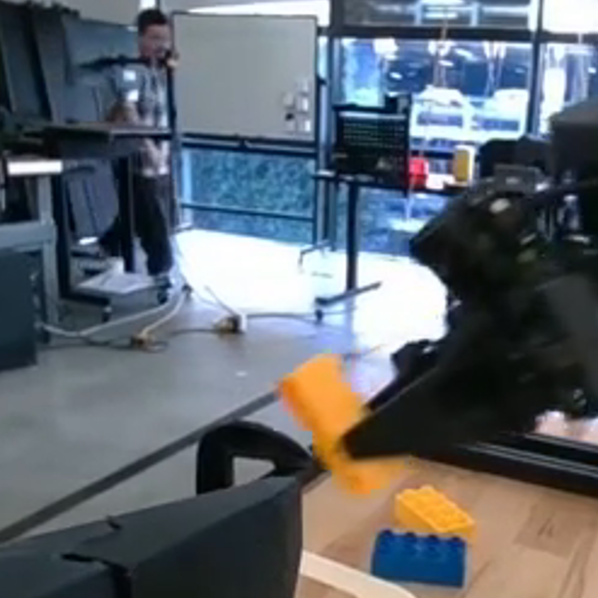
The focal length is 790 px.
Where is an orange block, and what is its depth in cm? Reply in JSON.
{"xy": [325, 407], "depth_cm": 34.5}
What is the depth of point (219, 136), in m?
4.983
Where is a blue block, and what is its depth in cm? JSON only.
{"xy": [417, 558], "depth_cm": 54.4}
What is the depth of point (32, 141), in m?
3.674
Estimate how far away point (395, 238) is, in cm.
478.1
